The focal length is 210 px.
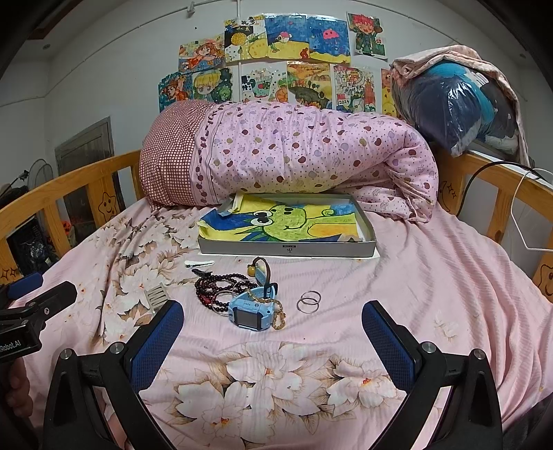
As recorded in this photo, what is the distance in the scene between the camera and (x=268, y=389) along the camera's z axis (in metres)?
0.171

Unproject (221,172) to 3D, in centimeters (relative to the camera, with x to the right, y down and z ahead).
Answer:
(-13.0, -17.5, 51.1)

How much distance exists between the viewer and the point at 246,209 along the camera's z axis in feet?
1.861

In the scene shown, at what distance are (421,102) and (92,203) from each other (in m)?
1.004

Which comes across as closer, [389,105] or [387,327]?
[387,327]

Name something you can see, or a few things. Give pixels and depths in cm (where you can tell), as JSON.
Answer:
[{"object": "yellow bead", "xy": [251, 270], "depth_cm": 34.3}, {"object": "white hair clip", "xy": [199, 263], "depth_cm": 37.3}, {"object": "gold chain", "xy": [278, 313]}, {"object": "shallow grey box", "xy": [287, 248], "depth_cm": 37.2}, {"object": "rolled quilt", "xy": [294, 152], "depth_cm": 48.2}, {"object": "blue watch", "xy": [251, 310], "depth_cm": 23.7}]

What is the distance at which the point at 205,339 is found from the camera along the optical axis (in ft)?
0.750

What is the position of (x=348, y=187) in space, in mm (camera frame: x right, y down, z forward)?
(207, -147, 545)

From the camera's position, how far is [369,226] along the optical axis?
404 mm

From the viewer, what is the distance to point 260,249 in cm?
38.2

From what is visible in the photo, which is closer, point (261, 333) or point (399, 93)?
point (261, 333)

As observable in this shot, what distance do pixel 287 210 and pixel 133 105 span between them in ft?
4.385

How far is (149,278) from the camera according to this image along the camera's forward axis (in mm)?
335

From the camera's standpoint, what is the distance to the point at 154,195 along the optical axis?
0.577 metres

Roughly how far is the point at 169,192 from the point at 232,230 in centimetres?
27.4

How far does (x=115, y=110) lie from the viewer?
3.175ft

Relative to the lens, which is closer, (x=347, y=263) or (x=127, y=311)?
(x=127, y=311)

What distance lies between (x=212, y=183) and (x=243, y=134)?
16.3cm
